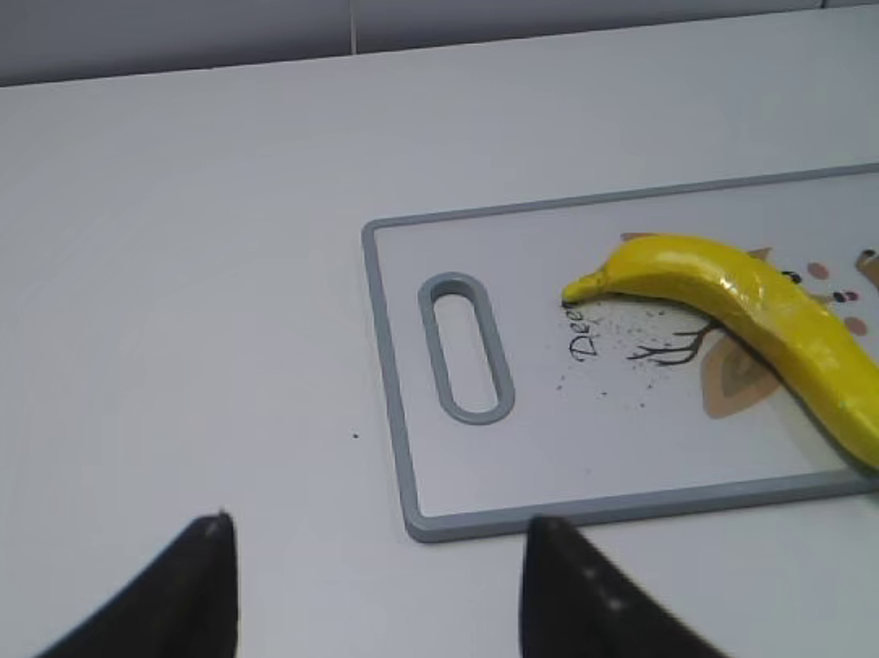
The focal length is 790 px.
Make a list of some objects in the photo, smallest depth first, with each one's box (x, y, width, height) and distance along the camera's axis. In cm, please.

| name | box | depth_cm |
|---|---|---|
| yellow banana | [563, 234, 316, 235] | 39.2 |
| white cutting board | [364, 168, 515, 372] | 40.5 |

